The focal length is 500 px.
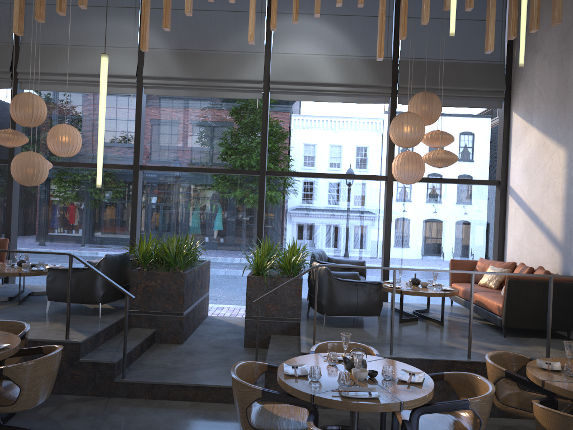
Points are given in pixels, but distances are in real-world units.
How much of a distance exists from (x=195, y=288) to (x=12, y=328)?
102 inches

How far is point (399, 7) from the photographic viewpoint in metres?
8.00

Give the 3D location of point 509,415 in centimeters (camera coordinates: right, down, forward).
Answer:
(215, 193, 479)

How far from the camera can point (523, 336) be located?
5.93 meters

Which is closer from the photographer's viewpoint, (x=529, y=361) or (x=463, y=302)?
(x=529, y=361)

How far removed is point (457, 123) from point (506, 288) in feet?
68.4

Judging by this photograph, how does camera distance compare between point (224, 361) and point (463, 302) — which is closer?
point (224, 361)

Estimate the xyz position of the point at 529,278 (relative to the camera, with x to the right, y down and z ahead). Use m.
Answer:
(2.82, 0.74, 5.76)

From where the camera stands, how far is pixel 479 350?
518 cm

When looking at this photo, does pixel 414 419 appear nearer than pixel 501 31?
Yes

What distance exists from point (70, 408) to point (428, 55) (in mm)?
7001

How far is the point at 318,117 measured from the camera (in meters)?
25.1

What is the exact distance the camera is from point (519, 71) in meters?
7.69

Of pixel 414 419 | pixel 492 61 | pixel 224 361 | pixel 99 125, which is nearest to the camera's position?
pixel 414 419

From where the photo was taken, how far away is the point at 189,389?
485 centimetres

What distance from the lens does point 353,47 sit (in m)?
8.04

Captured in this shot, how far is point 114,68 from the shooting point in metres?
8.07

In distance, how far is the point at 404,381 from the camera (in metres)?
3.39

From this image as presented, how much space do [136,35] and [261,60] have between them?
209 centimetres

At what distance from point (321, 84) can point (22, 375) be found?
6058mm

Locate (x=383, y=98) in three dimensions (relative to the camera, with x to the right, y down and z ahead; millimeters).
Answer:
(1564, -1882, 8042)

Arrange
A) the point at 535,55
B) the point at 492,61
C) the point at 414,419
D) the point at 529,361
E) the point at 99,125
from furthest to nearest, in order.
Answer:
the point at 492,61 > the point at 535,55 > the point at 529,361 > the point at 99,125 > the point at 414,419

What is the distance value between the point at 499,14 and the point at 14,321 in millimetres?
8055
